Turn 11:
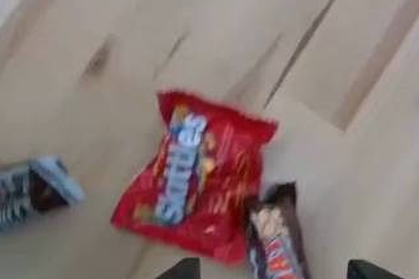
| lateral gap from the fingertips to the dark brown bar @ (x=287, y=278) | right 13 millimetres |
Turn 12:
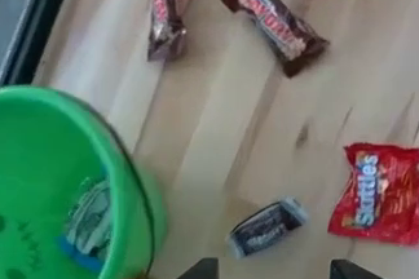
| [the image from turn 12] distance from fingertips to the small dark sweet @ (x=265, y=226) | 231 millimetres |
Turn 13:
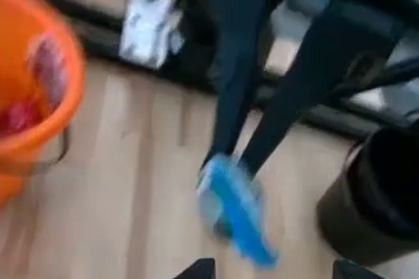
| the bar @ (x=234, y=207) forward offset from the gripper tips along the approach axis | 15 millimetres |
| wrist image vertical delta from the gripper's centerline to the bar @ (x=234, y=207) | up 14 millimetres |
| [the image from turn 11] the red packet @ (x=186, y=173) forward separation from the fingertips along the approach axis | 97 millimetres |
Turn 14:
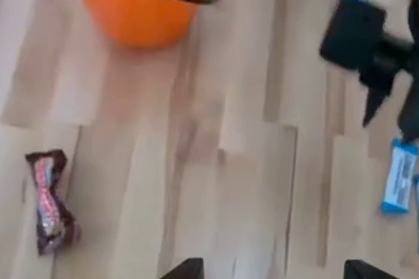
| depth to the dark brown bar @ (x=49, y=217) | 377 millimetres |
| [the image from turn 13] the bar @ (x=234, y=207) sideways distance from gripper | left 11 millimetres |
